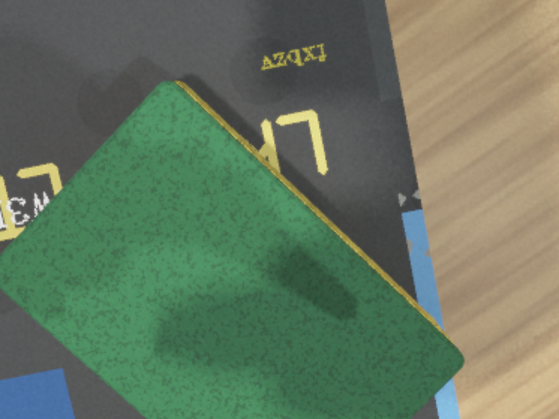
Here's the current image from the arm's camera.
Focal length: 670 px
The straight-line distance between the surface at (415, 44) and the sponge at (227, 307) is 8.9 cm.
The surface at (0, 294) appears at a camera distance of 19.5 cm.
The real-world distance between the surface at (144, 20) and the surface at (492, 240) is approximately 11.8 cm.
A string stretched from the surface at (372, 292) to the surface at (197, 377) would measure 4.9 cm.
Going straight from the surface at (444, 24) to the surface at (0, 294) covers 14.9 cm.
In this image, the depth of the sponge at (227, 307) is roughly 17.1 cm.
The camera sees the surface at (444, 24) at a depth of 18.8 cm.
